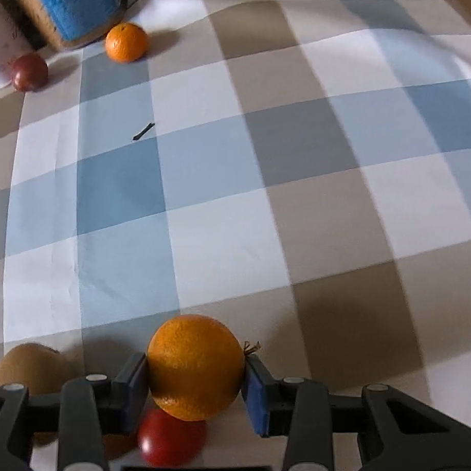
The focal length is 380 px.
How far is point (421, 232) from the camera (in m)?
0.204
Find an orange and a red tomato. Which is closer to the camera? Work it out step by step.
Orange: pixel (195, 358), depth ≈ 12.4 cm
Red tomato: pixel (169, 441), depth ≈ 16.9 cm
Depths: 12.4 < 16.9
Closer to the camera: orange
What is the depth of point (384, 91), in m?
0.242
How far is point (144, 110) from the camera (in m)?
0.282
